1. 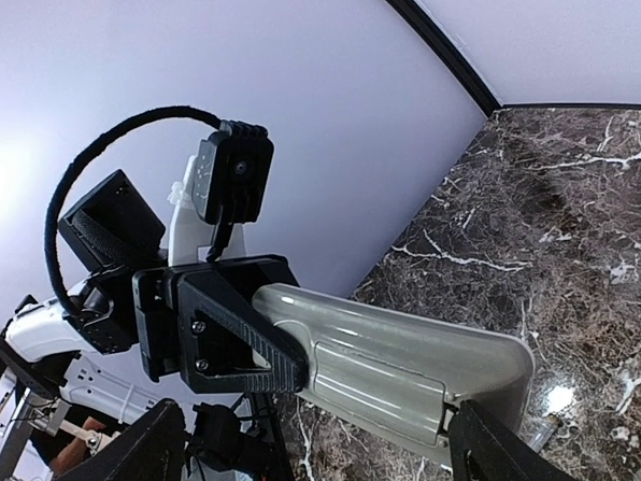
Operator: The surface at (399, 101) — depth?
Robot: About 0.640 m.
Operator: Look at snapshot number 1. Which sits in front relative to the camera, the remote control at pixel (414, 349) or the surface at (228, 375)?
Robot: The remote control at pixel (414, 349).
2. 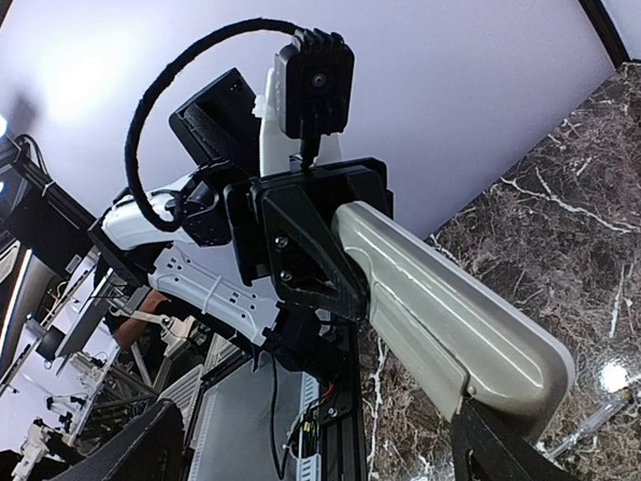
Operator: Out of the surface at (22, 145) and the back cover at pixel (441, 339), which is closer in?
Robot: The back cover at pixel (441, 339).
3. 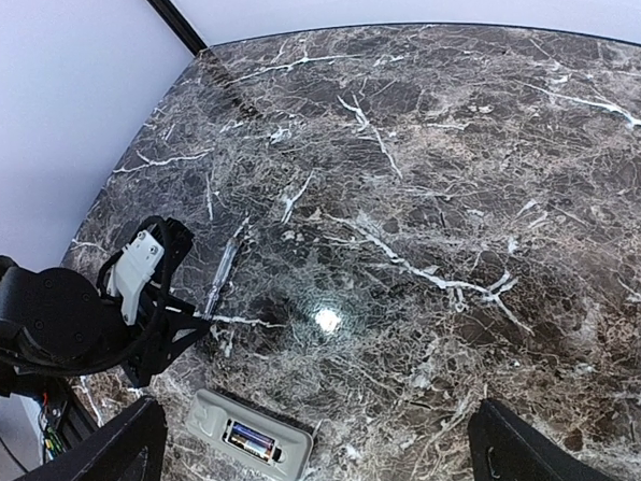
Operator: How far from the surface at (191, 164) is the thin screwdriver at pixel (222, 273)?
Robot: About 0.217 m.
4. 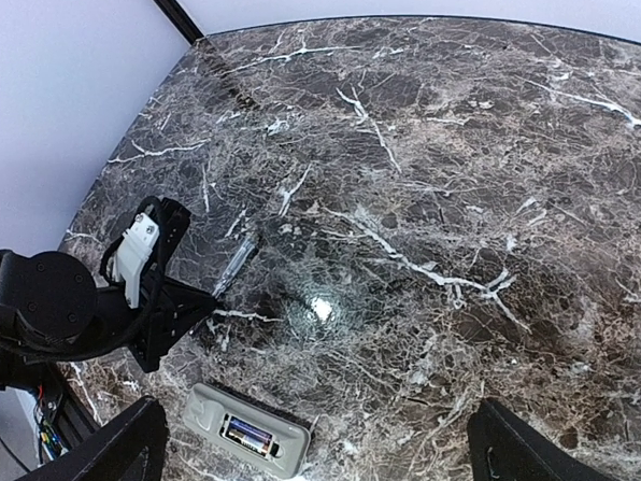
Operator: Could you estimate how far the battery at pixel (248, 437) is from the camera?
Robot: About 0.286 m.
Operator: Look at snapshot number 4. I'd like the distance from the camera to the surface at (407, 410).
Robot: About 0.266 m.
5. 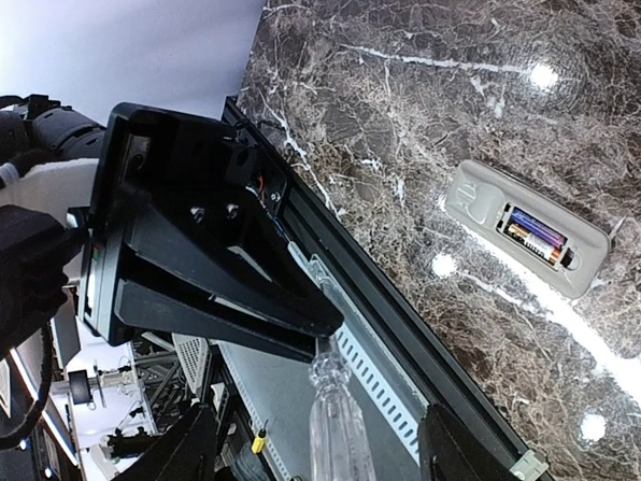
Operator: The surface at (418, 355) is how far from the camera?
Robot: About 0.335 m.
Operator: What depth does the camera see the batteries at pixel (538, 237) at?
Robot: About 0.219 m.
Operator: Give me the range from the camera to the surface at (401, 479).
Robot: About 0.354 m.
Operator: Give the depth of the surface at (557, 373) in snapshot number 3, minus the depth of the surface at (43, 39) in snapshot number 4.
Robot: -0.260 m.
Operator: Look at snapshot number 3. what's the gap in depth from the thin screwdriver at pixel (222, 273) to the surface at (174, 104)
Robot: About 0.258 m.
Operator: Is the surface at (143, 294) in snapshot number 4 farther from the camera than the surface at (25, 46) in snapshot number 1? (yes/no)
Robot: No.
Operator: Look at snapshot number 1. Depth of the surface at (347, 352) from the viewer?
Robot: About 0.128 m.
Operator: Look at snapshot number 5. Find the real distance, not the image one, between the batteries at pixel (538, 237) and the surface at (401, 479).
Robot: About 0.311 m.
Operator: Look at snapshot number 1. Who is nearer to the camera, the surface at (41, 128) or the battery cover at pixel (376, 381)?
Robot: The battery cover at pixel (376, 381).
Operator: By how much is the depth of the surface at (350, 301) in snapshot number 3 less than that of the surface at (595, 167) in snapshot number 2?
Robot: 0.083 m.
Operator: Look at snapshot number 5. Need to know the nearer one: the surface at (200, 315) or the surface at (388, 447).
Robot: The surface at (200, 315).
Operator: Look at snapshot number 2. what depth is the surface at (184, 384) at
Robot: About 1.116 m.
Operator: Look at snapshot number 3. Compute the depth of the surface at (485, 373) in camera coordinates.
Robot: About 0.254 m.
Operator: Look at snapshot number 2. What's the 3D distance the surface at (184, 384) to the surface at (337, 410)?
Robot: About 0.812 m.
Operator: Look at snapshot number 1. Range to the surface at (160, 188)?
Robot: About 0.562 m.
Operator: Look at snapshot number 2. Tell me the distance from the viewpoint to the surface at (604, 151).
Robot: About 0.411 m.
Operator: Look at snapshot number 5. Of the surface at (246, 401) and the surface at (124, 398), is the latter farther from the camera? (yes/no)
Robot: Yes.
